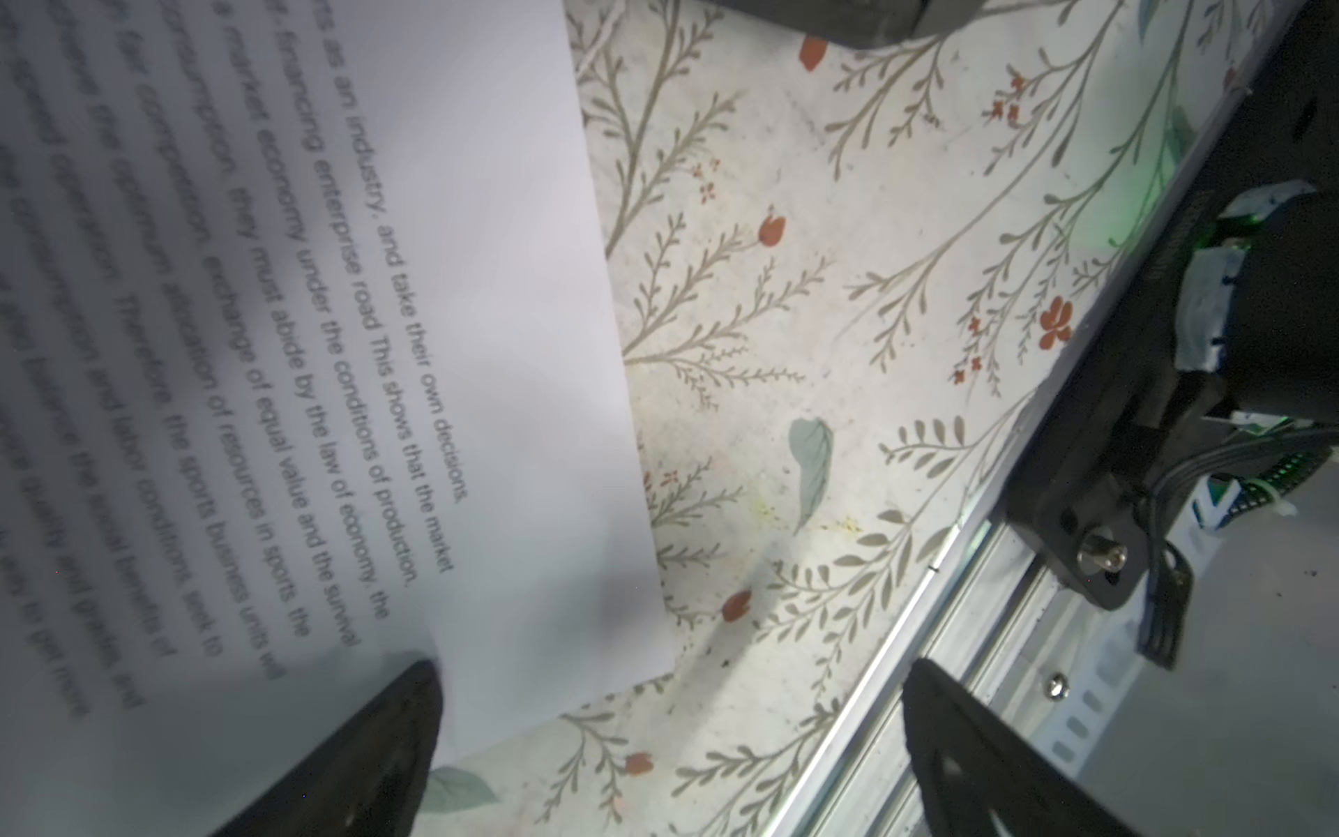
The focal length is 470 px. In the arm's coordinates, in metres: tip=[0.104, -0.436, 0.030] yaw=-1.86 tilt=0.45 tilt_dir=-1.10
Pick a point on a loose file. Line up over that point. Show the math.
Loose file: at (434, 326)
Going straight down, the gripper lands at: (639, 636)
Error right in the image ≈ -0.040 m
Error up in the image ≈ 0.066 m
Image right, in the arm's axes = (cos(yaw), sin(yaw)) = (cos(-1.86), sin(-1.86)) = (-0.285, -0.958)
Image up, in the arm's axes = (-sin(yaw), cos(yaw)) = (0.958, -0.285)
Move = error right * image right + error up * image up = -0.040 * (-0.285, -0.958) + 0.066 * (0.958, -0.285) = (0.075, 0.020) m
New position = tip + move = (0.104, -0.436) + (0.075, 0.020) = (0.179, -0.416) m
Distance to move = sqrt(0.075^2 + 0.020^2) = 0.078 m
Lined up already (within 0.02 m)? 0.078 >= 0.02, so no
